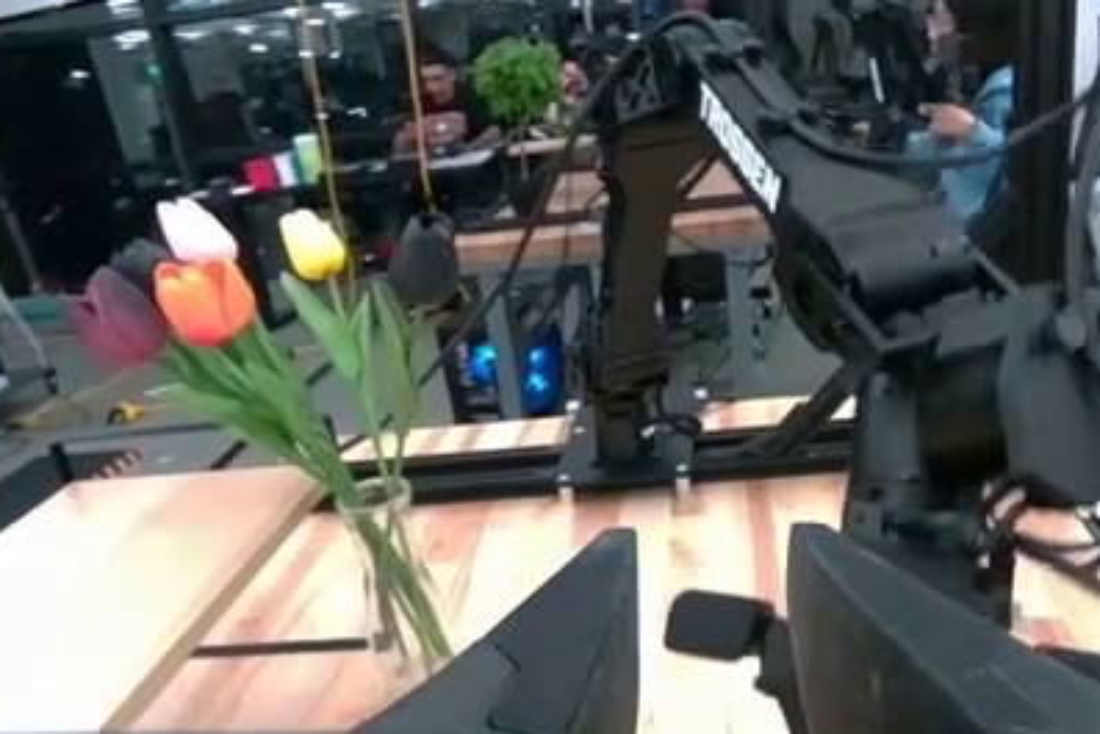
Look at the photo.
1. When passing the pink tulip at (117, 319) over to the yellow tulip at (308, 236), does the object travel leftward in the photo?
no
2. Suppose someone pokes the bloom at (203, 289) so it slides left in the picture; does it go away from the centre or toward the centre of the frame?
away from the centre
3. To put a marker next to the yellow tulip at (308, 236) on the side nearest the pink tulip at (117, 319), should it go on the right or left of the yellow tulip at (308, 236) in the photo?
left
